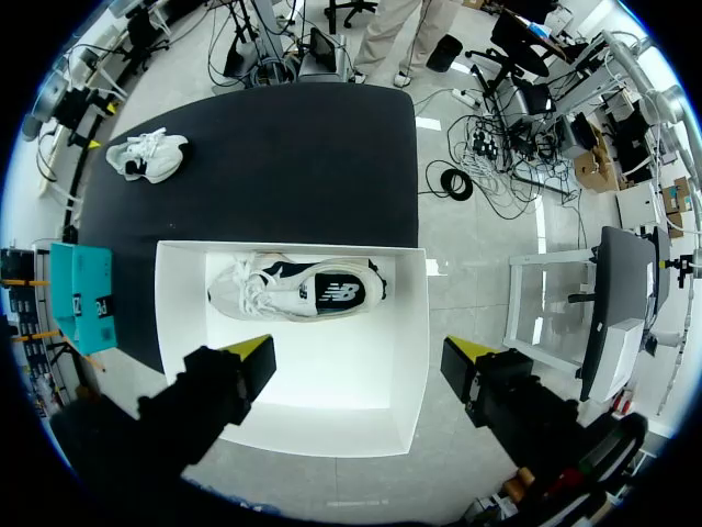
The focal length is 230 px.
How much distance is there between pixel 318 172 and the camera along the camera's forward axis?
0.403m

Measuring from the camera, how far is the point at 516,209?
122.5 centimetres

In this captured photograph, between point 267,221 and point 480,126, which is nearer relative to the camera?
point 267,221

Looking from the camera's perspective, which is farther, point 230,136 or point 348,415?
point 230,136

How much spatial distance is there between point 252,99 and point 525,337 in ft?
5.945

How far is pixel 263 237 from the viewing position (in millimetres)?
390

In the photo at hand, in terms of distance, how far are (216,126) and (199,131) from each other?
55 millimetres

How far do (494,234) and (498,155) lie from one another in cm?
55.0

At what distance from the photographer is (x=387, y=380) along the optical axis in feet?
1.259

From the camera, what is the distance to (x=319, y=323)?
38.4 cm

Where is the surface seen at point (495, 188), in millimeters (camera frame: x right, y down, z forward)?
(853, -425, 1222)

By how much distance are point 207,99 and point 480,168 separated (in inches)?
55.99

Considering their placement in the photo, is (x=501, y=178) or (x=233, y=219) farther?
(x=501, y=178)

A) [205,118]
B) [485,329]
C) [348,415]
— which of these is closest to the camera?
[348,415]

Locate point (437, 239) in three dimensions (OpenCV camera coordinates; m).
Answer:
(0.418, -0.087, 1.187)

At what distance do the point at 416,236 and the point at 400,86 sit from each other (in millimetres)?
1379

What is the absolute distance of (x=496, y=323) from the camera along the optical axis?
118.4cm

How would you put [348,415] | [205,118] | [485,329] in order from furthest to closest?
[485,329] > [205,118] > [348,415]

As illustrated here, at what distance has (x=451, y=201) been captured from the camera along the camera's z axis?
1.204m

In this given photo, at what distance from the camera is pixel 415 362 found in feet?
0.926

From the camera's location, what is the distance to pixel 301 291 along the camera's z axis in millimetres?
295

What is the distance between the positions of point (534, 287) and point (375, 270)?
1.407 metres

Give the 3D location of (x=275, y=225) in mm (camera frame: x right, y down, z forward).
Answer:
(-148, -55, 393)
